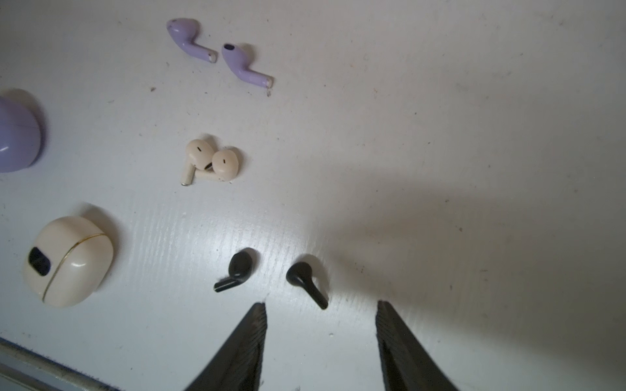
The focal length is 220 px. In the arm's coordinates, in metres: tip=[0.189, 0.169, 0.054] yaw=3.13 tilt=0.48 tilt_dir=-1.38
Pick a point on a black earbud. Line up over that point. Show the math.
Black earbud: at (240, 267)
Where the gripper would land: (325, 273)
Error right in the picture ≈ -0.052 m
Error up in the picture ≈ 0.005 m
Picture right, in the arm's axes = (cos(yaw), sin(yaw)) = (cos(3.13), sin(3.13)) = (-1.000, 0.012)
Picture up, in the arm's axes = (-sin(yaw), cos(yaw)) = (-0.012, -1.000)
Move = error right × picture right + error up × picture up = -0.052 × (-1.000, 0.012) + 0.005 × (-0.012, -1.000) = (0.052, -0.006) m
New position = tip + move = (0.189, 0.169) + (0.052, -0.006) = (0.241, 0.163) m
Distance to move = √(0.052² + (-0.006)²) = 0.052 m
Lined up before moving (within 0.02 m)? 0.052 ≥ 0.02, so no
